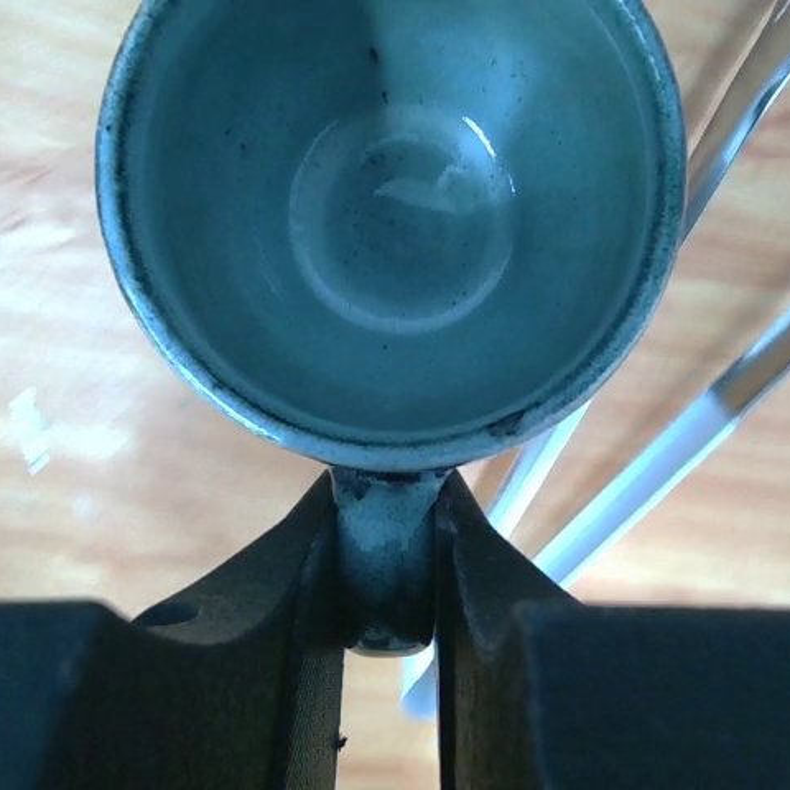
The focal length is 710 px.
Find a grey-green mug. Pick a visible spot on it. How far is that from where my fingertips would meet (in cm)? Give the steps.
Where the fingertips would meet: at (396, 484), depth ≈ 14.9 cm
Grey-green mug: at (389, 165), depth ≈ 12.6 cm
Ahead = object depth − fingertip depth = 12.6 − 14.9 = -2.3 cm
Right of the fingertips ≈ 0.0 cm
Down from the fingertips ≈ -6.0 cm
Straight-line distance = √(ahead² + right² + down²) = √((-2.3)² + 0.0² + (-6.0)²) = 6.4 cm
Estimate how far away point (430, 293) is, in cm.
12.8
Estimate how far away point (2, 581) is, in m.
0.246
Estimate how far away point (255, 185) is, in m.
0.119
